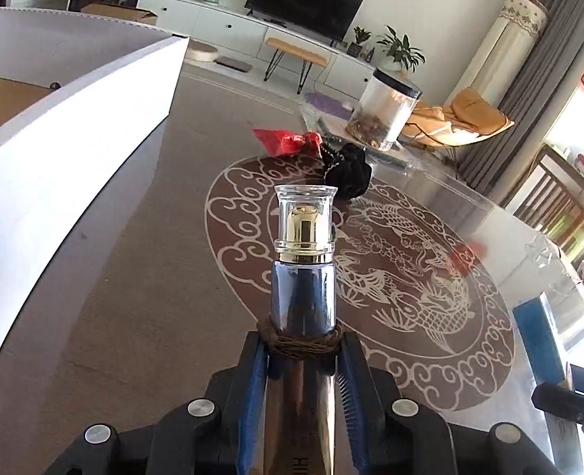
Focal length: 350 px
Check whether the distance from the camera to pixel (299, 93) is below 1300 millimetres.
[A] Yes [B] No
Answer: B
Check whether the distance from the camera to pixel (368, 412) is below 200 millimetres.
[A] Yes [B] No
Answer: A
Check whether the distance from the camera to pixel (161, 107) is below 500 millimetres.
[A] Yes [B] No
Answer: A
